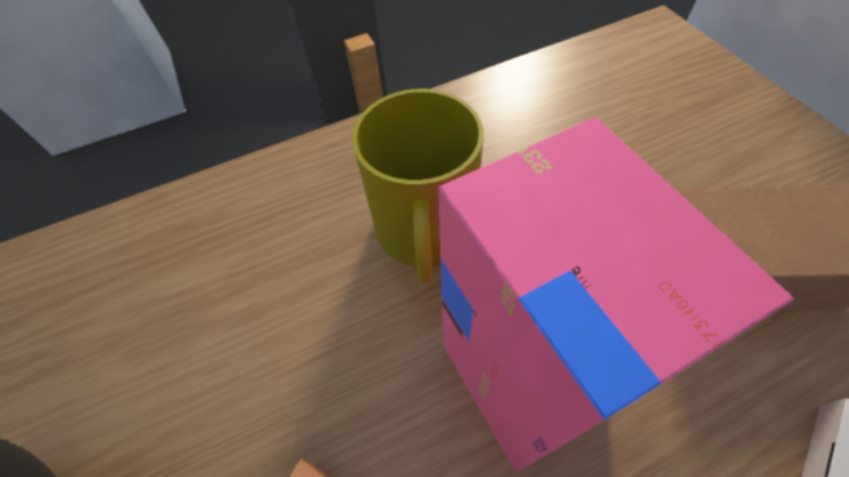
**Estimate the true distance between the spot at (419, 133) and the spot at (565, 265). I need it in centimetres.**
22.4 cm

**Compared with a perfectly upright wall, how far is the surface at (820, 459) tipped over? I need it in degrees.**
0°

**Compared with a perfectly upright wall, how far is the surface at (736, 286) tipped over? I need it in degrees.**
90°

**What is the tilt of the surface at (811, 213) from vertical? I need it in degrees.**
90°

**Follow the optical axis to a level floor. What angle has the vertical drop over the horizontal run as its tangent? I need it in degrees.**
58°

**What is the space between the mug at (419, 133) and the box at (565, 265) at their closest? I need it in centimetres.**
3.0 cm

